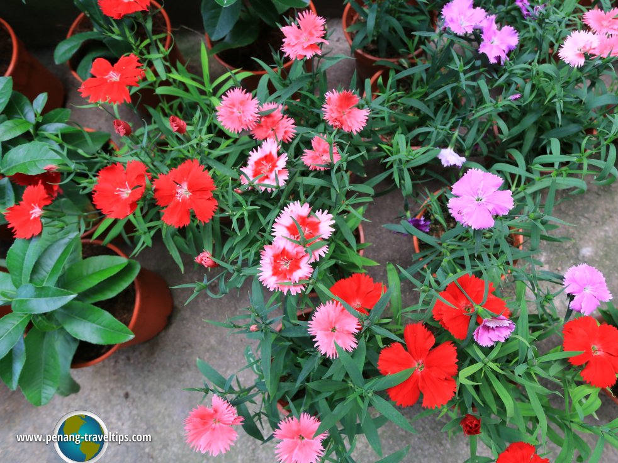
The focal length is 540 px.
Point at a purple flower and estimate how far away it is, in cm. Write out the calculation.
Pixel: (479, 199)
Endpoints: (448, 209), (509, 189)
Apparent size = √((509 - 448)² + (209 - 189)²) = 64 px
Real size ≈ 3.9 cm
Distance = focal length × real size / apparent size = 540 × 3.9 / 64 = 32.9 cm
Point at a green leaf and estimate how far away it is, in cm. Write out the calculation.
Pixel: (92, 324)
Endpoints: (55, 310), (131, 338)
Apparent size = √((131 - 55)² + (338 - 310)²) = 81 px
Real size ≈ 6.0 cm
Distance = focal length × real size / apparent size = 540 × 6.0 / 81 = 40.0 cm
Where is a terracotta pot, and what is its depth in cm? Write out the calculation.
Pixel: (143, 307)
Endpoints: (104, 360), (152, 271)
Apparent size = √((152 - 104)² + (360 - 271)²) = 101 px
Real size ≈ 8.8 cm
Distance = focal length × real size / apparent size = 540 × 8.8 / 101 = 47.0 cm
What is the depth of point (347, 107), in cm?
36.9
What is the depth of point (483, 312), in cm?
31.3
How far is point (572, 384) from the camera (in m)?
0.349
